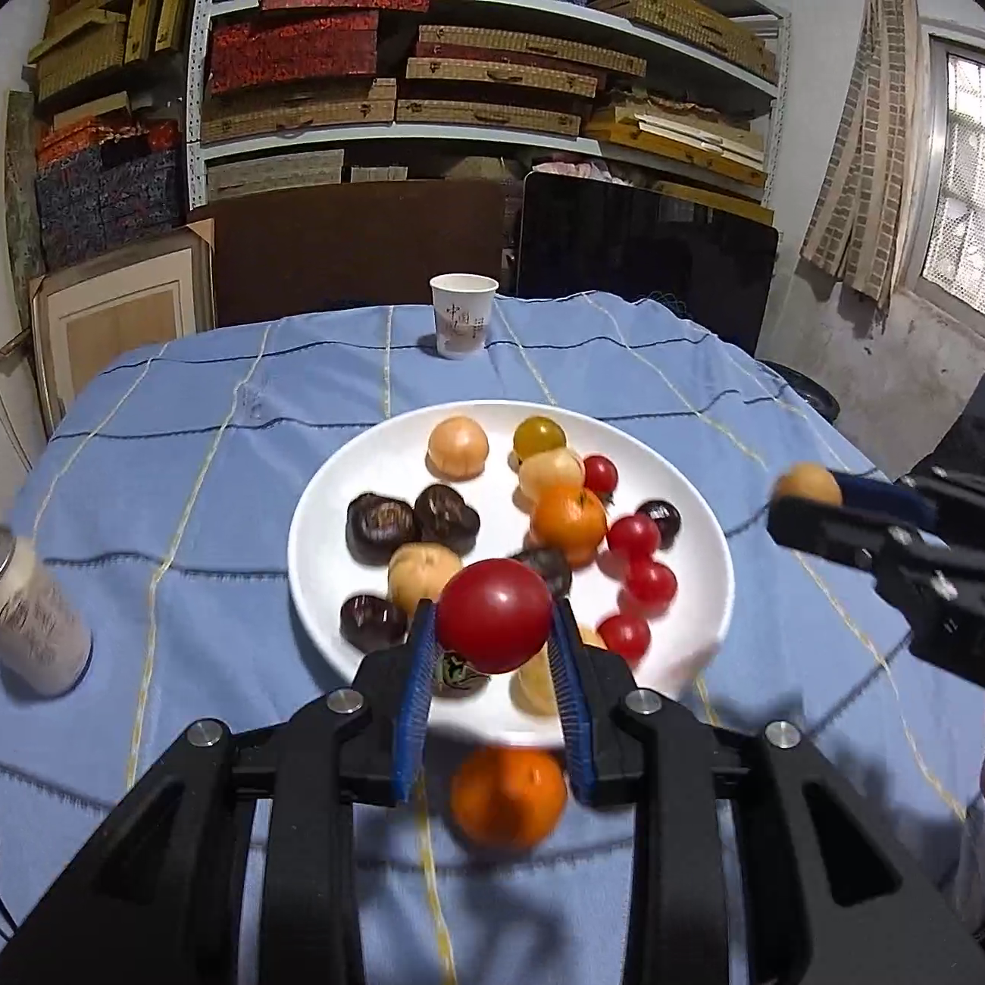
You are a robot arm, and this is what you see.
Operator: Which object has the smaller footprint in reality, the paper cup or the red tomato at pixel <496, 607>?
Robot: red tomato
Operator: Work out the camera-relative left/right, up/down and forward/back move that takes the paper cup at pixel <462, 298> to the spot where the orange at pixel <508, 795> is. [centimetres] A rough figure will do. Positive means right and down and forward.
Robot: [4, 31, -29]
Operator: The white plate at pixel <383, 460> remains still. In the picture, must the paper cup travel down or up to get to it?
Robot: down
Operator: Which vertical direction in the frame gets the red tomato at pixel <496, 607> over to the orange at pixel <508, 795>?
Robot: down
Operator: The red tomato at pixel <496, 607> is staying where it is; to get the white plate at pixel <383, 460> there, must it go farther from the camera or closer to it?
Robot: closer
